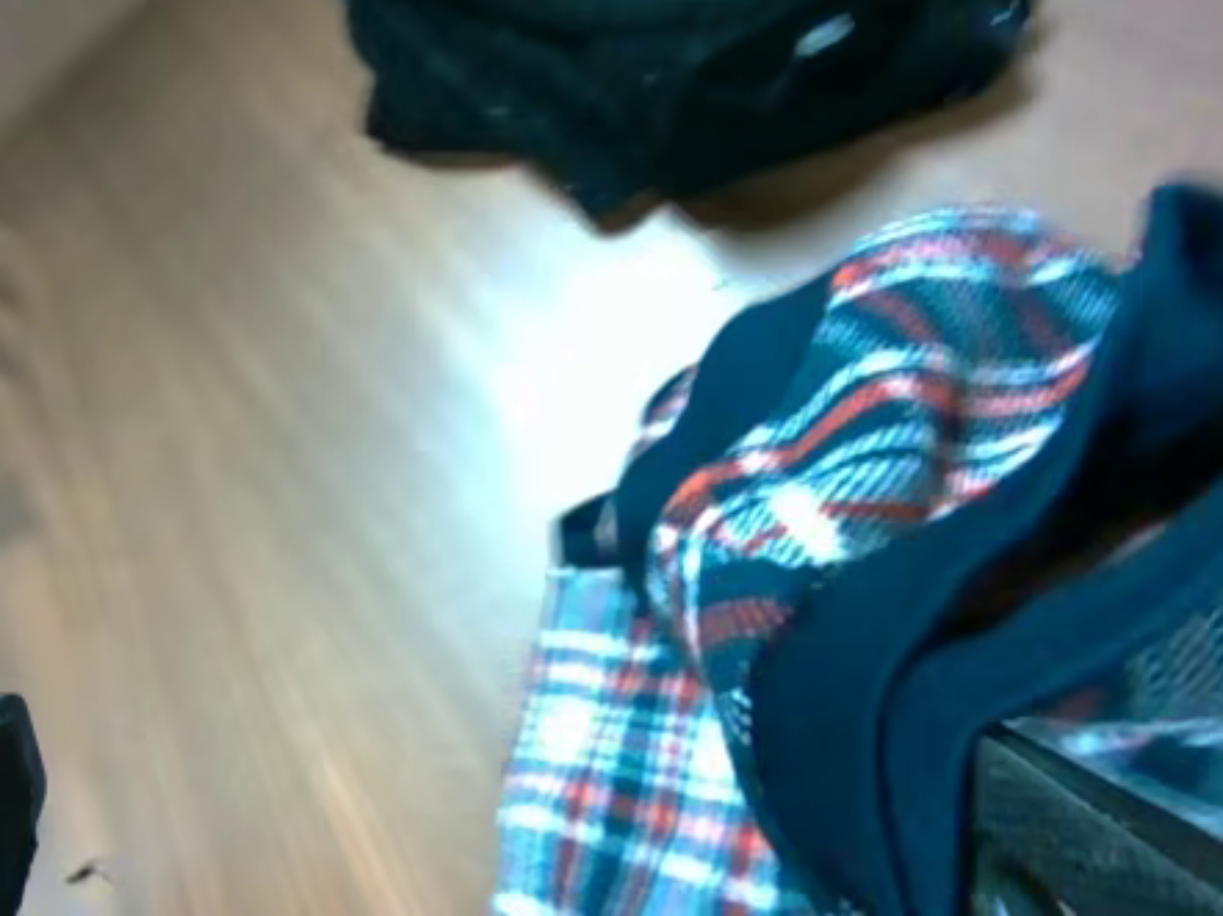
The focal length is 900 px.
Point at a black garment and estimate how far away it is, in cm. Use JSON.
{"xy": [662, 53], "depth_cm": 34.1}
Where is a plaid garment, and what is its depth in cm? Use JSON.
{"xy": [607, 842], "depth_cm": 28.7}
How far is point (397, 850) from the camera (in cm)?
33.3
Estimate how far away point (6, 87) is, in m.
0.66
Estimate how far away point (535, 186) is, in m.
0.43
